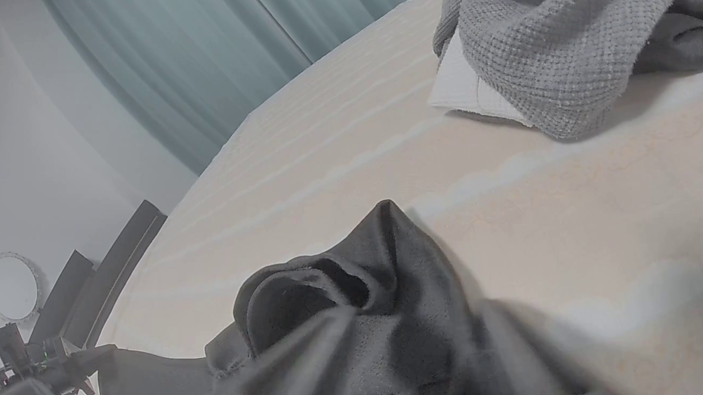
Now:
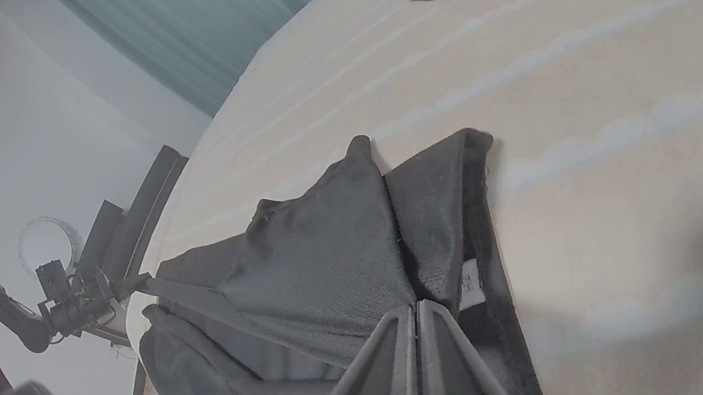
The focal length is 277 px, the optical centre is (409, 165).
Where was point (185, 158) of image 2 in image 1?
[164, 216]
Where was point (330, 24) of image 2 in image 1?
[316, 114]
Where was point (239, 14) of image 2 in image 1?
[234, 73]
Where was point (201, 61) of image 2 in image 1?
[192, 117]
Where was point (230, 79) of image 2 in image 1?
[220, 140]
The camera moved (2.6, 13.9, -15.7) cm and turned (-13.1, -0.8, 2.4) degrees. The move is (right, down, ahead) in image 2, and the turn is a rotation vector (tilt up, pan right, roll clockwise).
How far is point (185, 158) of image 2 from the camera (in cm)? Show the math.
Same point in image 1: (164, 216)
Lens distortion: too large to triangulate
Estimated depth ≈ 192.3 cm
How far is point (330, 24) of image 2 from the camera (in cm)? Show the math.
Same point in image 1: (316, 114)
Lens distortion: too large to triangulate
Estimated depth ≈ 56.0 cm
